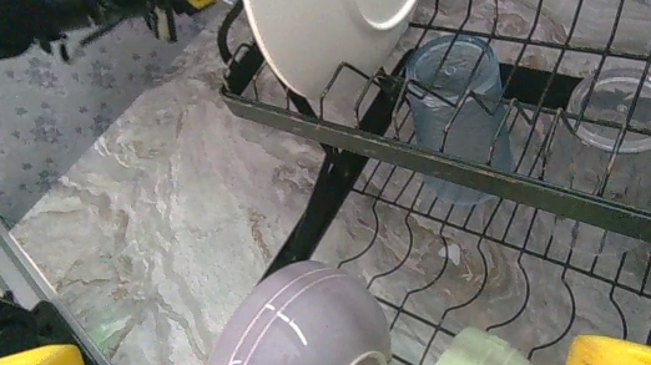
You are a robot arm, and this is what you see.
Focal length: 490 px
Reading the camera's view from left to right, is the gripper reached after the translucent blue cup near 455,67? No.
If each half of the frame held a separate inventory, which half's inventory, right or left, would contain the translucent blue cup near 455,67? Right.
